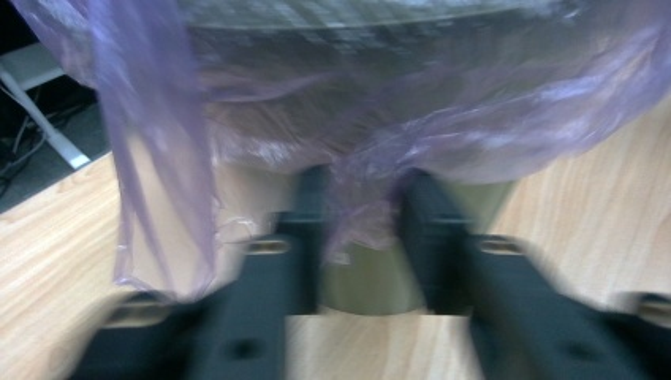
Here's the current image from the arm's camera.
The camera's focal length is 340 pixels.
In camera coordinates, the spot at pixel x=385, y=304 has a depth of 8 in.
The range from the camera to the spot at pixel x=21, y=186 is 54 in.
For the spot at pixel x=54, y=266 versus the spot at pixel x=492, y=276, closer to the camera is the spot at pixel x=492, y=276.
